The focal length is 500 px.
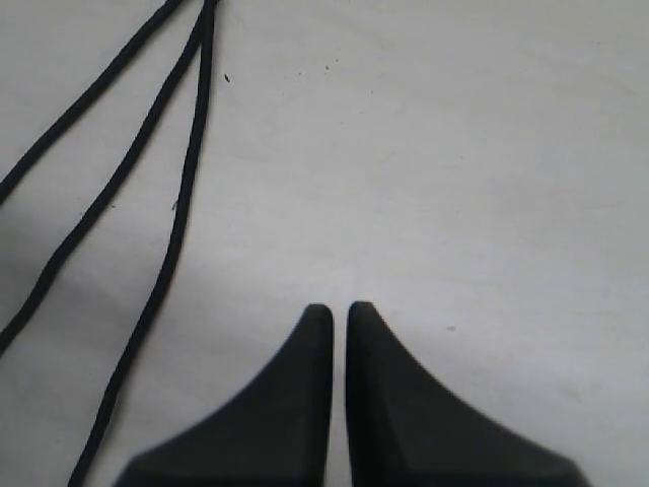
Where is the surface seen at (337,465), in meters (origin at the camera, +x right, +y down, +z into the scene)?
(0.007, 0.116, 0.243)

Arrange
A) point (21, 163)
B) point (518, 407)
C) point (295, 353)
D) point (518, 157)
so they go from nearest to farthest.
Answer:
point (295, 353), point (518, 407), point (518, 157), point (21, 163)

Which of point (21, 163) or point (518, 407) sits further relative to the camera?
point (21, 163)

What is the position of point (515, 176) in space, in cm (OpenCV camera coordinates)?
(10.2, -2.5, 26.6)

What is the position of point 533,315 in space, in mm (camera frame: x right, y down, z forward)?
(105, 45, 250)

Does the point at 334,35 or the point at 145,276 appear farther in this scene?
the point at 334,35

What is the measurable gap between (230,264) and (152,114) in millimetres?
99

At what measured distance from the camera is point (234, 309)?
0.263m

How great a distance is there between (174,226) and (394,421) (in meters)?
0.227

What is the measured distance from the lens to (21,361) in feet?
0.874

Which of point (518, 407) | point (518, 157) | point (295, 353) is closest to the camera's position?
point (295, 353)

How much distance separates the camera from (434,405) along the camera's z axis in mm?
73

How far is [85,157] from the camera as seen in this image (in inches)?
11.39

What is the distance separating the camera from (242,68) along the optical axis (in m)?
0.294

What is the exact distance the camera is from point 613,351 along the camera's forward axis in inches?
9.58

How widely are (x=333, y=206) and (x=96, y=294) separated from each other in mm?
136

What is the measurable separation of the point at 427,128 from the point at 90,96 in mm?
196

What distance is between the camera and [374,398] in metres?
0.075

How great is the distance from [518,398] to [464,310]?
0.154 feet

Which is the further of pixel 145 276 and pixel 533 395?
pixel 145 276

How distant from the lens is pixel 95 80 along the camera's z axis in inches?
11.72

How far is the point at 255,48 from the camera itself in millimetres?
296

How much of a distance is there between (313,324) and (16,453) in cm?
23.7
